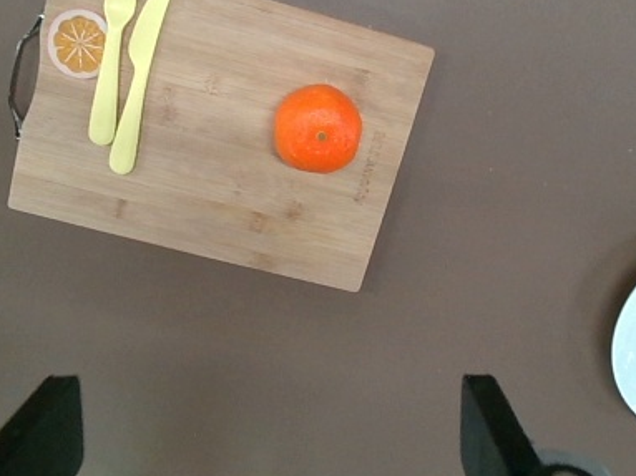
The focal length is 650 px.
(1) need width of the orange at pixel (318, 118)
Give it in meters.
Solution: 0.07 meters
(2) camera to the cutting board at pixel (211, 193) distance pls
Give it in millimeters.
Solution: 581 millimeters
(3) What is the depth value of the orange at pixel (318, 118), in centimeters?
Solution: 51 centimeters
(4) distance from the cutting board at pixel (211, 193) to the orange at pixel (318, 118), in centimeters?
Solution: 14 centimeters
